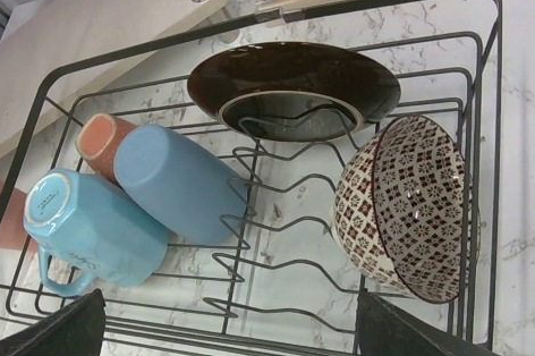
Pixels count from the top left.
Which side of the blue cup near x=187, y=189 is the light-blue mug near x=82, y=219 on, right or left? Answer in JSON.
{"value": "left"}
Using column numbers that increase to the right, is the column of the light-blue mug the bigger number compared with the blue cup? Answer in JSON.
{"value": "no"}
